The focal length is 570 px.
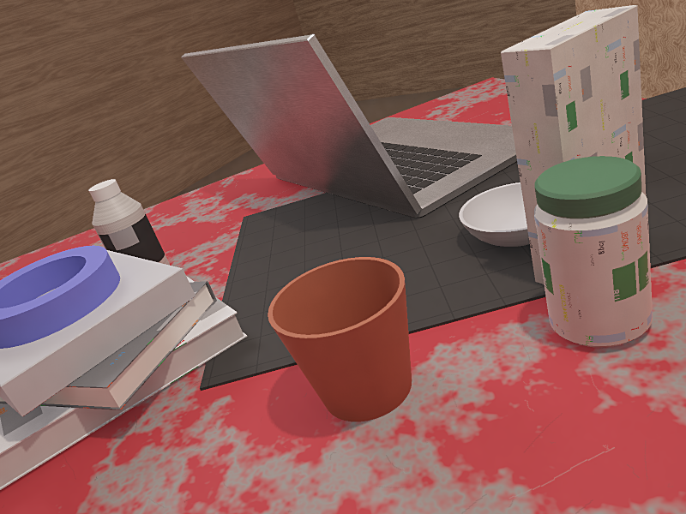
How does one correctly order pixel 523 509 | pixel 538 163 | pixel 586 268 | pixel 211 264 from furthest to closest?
1. pixel 211 264
2. pixel 538 163
3. pixel 586 268
4. pixel 523 509

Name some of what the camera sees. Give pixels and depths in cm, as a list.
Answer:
- cup [358, 354]: 32.4 cm
- box [93, 332]: 41.0 cm
- bottle [123, 224]: 62.1 cm
- jar [595, 250]: 31.9 cm

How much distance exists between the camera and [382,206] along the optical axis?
2.086ft

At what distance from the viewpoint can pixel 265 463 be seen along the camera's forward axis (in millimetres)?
352

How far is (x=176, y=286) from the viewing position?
0.46 meters

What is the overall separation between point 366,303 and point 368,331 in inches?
2.99

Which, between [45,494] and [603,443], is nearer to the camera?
[603,443]

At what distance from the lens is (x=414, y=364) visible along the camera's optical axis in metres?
0.39

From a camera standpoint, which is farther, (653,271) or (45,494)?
(653,271)

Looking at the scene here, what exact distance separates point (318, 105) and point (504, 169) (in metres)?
0.23

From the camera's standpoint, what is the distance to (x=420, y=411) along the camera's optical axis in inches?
13.89

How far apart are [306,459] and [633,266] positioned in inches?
8.76

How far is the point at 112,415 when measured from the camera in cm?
43.3

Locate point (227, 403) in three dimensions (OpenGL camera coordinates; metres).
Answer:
(-0.084, -0.107, -0.414)

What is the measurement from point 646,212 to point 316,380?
0.700 ft

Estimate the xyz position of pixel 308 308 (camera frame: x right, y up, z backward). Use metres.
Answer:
(-0.024, -0.035, -0.387)

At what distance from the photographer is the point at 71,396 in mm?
410

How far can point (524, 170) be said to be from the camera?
38.9 cm
